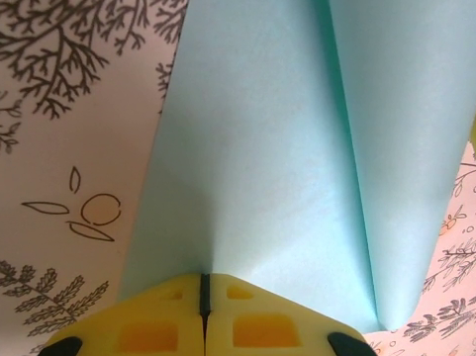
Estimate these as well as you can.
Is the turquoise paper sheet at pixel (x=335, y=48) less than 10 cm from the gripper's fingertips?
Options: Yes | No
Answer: Yes
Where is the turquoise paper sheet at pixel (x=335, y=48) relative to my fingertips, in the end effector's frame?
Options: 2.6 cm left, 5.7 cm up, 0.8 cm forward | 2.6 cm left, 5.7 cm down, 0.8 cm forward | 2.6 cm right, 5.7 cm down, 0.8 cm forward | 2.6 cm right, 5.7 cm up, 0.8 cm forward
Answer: 2.6 cm right, 5.7 cm up, 0.8 cm forward
